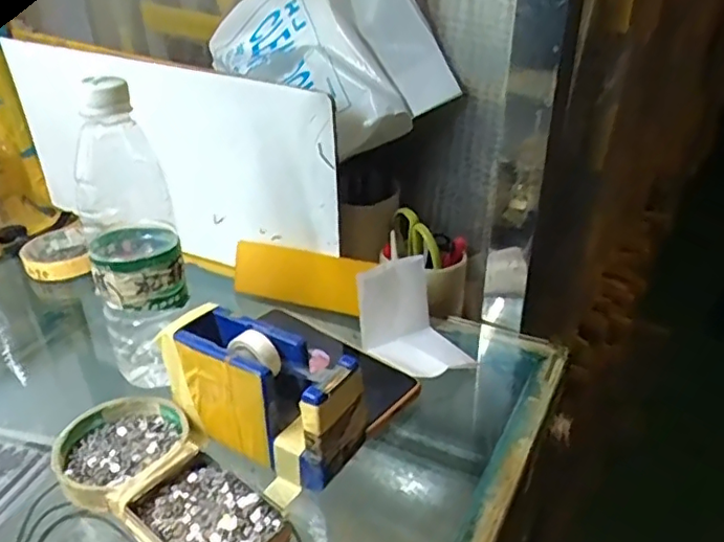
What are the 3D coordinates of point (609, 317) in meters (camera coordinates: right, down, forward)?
(0.464, 0.088, 1.155)

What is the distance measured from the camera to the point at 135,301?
0.44m

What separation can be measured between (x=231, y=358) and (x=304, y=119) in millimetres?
227

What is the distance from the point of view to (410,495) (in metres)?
0.60

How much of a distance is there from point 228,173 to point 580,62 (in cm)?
32.8

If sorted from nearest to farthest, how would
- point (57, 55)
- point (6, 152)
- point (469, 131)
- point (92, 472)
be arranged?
point (92, 472)
point (469, 131)
point (57, 55)
point (6, 152)

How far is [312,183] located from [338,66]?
107mm

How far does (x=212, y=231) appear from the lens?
65.3 cm

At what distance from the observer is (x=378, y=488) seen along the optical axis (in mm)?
606

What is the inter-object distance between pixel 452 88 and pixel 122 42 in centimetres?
52.8

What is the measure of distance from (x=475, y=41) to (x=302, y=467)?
382mm

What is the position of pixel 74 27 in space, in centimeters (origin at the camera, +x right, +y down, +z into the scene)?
(-40.6, -34.4, 88.5)

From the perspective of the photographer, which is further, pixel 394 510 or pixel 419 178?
pixel 419 178

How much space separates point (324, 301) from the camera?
1.903 feet

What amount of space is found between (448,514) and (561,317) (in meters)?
0.30

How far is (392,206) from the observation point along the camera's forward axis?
0.63 m

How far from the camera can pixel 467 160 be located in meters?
0.60

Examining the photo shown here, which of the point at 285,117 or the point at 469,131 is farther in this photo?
the point at 469,131

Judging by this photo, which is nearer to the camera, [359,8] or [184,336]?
[184,336]

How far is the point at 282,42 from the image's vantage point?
23.42 inches

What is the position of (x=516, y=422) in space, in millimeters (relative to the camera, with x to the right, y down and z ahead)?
(112, 110, 447)

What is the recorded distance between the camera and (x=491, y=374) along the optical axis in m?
0.60

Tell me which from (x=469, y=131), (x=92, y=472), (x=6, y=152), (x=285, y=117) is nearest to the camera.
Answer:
(x=92, y=472)
